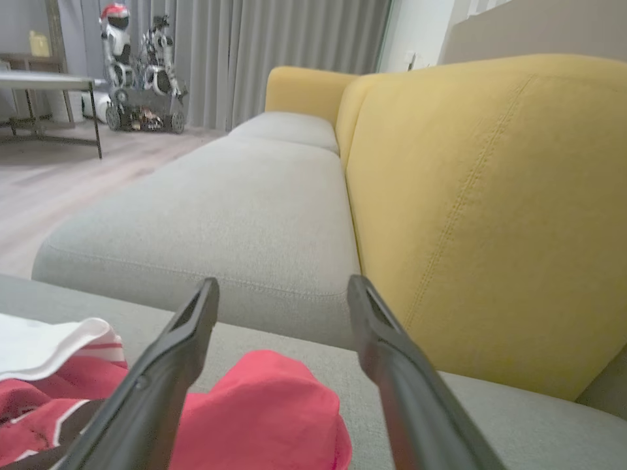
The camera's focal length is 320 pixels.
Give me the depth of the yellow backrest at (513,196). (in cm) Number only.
35

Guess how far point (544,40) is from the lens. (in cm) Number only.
80

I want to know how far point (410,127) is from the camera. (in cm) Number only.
56

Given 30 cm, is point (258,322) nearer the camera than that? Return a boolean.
False

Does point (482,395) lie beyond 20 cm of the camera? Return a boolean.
True

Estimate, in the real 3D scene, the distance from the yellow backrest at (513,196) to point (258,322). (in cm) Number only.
35

